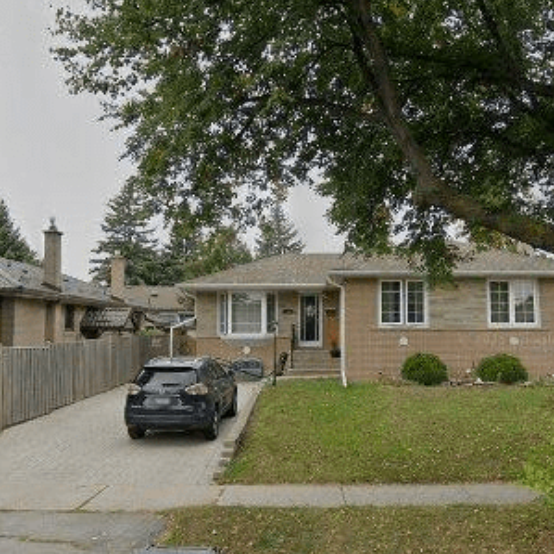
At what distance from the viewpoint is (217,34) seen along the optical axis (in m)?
6.50

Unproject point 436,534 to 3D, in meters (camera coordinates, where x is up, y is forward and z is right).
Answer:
(-2.61, 6.29, 1.61)

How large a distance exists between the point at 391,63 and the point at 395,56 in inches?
6.8

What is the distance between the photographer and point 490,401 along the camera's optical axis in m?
14.6

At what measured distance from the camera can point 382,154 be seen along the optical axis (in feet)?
25.7

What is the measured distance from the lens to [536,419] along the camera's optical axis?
1225 cm

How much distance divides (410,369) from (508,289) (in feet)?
14.2

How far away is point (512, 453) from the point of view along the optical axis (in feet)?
32.0

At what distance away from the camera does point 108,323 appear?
28.6m

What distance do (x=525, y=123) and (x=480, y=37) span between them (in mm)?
1210

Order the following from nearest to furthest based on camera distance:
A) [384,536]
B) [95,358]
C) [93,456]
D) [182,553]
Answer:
1. [182,553]
2. [384,536]
3. [93,456]
4. [95,358]

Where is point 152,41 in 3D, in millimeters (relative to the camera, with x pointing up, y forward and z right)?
(2249, 6550, -1195)

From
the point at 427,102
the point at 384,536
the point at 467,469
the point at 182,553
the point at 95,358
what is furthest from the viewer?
the point at 95,358

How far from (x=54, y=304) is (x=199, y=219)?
57.6 ft

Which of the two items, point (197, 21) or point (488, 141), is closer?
point (197, 21)

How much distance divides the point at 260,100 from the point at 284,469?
5103mm

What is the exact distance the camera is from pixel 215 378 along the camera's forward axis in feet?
43.4

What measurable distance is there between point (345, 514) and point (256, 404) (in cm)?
869

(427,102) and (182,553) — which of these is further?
(427,102)

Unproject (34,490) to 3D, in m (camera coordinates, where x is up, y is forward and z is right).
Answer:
(-2.92, 8.69, -3.30)

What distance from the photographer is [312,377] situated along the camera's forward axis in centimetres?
2178

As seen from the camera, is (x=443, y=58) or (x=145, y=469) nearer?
(x=443, y=58)

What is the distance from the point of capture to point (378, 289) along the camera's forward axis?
19.7 metres
